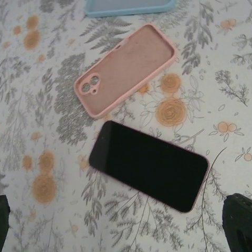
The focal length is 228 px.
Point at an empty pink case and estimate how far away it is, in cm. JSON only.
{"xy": [126, 68], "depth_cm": 33.6}
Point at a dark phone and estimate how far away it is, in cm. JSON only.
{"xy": [148, 165], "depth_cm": 28.6}
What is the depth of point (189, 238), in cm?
25.7
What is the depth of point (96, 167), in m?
0.31
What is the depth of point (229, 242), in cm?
8.9
